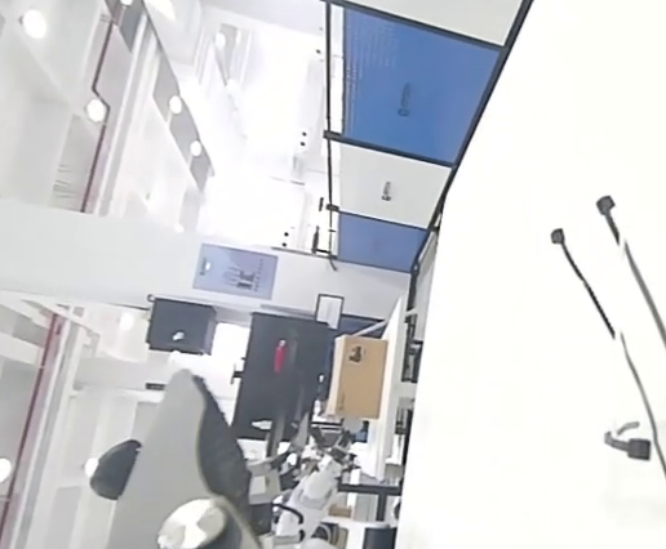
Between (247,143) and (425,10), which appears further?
(247,143)

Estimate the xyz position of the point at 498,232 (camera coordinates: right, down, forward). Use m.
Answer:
(0.156, -0.040, 0.513)

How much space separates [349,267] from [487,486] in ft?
17.481

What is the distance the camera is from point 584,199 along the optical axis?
0.312 meters

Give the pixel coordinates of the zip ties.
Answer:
[665,346]

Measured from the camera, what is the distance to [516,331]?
406 mm

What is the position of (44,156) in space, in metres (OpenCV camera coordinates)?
(-3.036, -1.291, 8.331)

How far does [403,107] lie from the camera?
3.834 meters

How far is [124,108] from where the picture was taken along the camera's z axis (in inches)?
348.72

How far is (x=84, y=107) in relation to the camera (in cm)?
881.6

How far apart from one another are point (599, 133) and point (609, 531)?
0.214m

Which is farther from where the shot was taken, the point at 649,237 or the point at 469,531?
the point at 469,531

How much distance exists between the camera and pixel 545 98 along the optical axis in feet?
1.418

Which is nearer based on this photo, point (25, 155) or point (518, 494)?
point (518, 494)

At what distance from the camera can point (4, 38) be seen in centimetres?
785.5

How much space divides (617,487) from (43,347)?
29.114 ft

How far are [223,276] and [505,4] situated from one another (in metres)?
3.590

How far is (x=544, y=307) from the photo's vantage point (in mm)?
351
